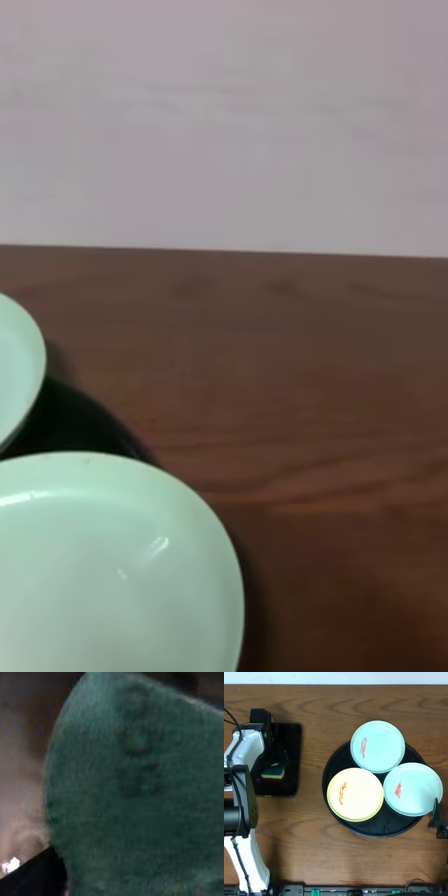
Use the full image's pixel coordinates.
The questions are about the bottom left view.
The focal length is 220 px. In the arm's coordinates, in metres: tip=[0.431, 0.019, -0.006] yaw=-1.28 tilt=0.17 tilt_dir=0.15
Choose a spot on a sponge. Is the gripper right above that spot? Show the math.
Sponge: pixel (159, 790)
Where the gripper would land: (139, 853)
Gap right in the image: about 0.007 m
Gap up in the image: about 0.033 m
Image right, in the arm's axes = (cos(yaw), sin(yaw)) = (cos(-1.28), sin(-1.28)) = (0.287, -0.958)
Image up, in the arm's axes = (-sin(yaw), cos(yaw)) = (0.958, 0.287)
Move = gap right * image right + gap up * image up = 0.007 * (0.287, -0.958) + 0.033 * (0.958, 0.287) = (0.034, 0.003) m
Goal = tip + move = (0.431, 0.019) + (0.034, 0.003) = (0.465, 0.022) m
Distance to move = sqrt(0.034^2 + 0.003^2) = 0.034 m
Lined up (within 0.02 m)? 0.034 >= 0.02, so no
